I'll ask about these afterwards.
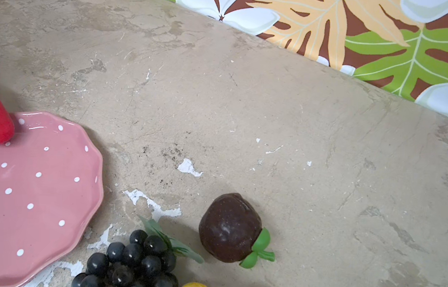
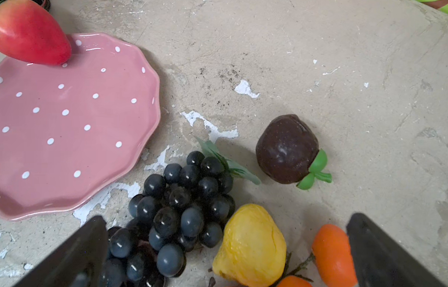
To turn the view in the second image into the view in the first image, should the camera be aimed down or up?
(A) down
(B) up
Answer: (B) up
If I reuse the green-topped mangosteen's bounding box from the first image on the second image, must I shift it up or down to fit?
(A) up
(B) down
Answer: (A) up
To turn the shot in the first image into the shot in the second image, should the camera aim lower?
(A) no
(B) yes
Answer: (B) yes
